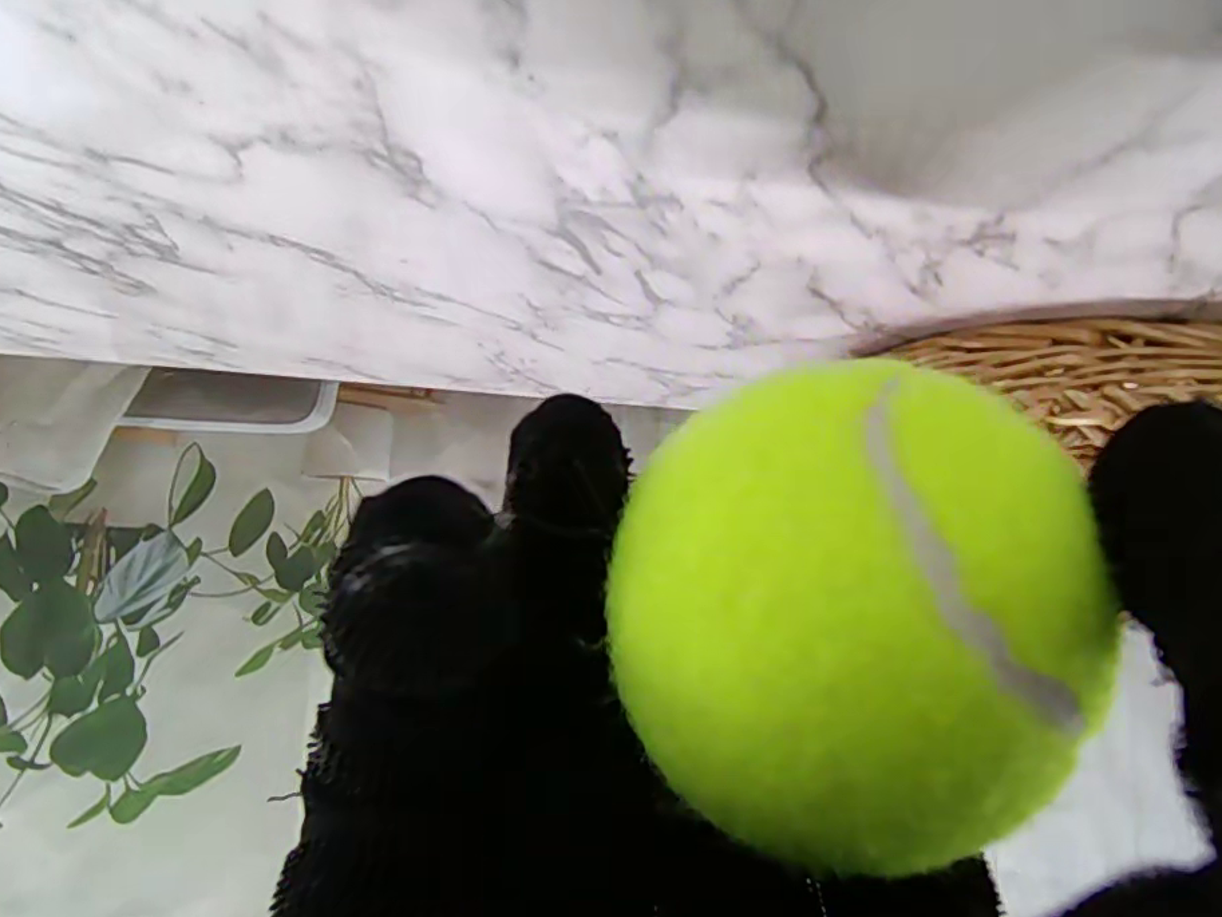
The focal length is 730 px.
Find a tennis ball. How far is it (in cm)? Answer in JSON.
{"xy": [867, 613], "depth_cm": 7.6}
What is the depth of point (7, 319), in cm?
33.1
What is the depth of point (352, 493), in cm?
64.1
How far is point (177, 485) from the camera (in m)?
0.624
